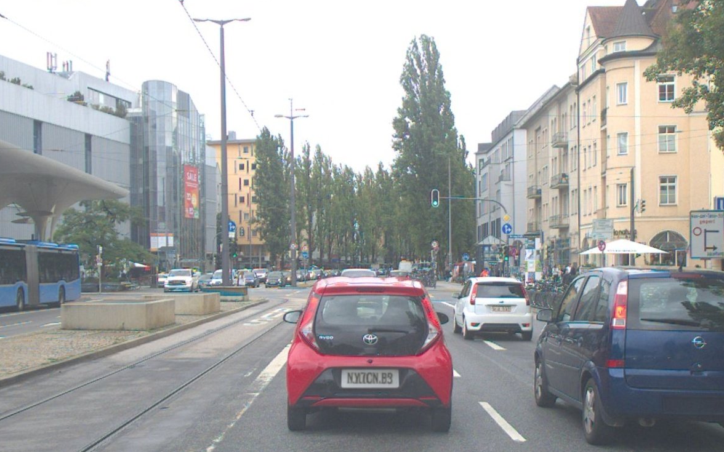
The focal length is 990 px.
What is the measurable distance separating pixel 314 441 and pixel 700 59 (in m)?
26.0

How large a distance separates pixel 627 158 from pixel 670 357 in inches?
2851

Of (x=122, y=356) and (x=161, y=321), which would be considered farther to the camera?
(x=161, y=321)

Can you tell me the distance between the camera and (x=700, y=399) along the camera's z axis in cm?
815

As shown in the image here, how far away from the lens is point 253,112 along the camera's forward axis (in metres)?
27.7

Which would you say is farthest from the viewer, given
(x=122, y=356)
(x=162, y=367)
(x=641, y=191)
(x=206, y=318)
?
(x=641, y=191)

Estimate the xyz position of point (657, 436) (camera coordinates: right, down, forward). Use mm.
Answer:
(2820, 1920, 9368)

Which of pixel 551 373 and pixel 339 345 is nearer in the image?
pixel 339 345

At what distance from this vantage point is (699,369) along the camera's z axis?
821cm

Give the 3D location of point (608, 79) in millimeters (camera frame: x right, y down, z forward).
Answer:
(19743, -11159, 79853)

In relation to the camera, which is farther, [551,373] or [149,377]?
[149,377]

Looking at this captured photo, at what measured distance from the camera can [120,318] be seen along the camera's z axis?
2402cm

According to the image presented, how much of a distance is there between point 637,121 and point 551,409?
70.2 m

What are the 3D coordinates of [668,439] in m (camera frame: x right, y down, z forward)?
(2.87, 1.90, 9.16)

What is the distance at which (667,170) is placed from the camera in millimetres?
77342

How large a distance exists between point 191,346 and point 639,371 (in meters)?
13.4

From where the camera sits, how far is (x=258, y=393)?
1248cm

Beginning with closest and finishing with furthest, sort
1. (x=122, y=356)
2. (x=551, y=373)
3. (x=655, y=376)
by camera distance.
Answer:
(x=655, y=376) → (x=551, y=373) → (x=122, y=356)

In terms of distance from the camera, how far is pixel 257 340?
73.9ft

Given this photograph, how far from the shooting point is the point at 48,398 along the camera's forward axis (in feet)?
39.3

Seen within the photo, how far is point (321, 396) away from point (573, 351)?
2.74 meters

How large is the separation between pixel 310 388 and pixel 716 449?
143 inches

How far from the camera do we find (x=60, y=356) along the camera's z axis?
662 inches
